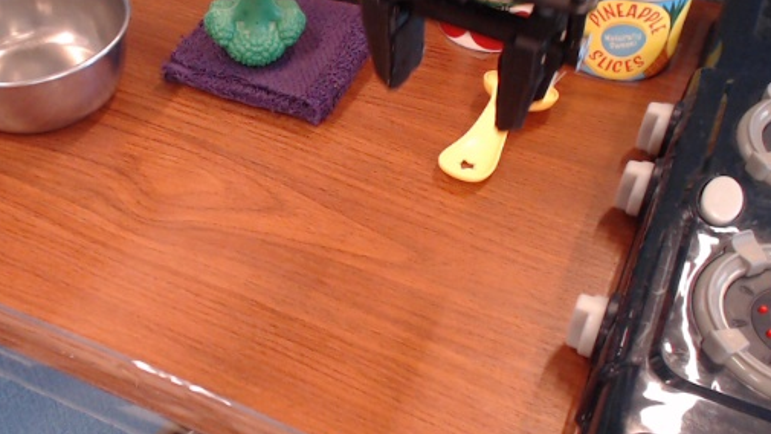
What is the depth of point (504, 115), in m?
0.37
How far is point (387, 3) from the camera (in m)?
0.37
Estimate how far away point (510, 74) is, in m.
0.35
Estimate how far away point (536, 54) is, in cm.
33.9
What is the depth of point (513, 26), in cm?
35.1
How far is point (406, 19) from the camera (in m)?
0.39
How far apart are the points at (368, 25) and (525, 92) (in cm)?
7.2
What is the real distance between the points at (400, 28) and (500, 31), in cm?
4.7
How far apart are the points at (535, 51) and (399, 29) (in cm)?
6.7
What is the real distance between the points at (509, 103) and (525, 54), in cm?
2.8
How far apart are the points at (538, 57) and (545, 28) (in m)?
0.01
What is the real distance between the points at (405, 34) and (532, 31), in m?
0.07
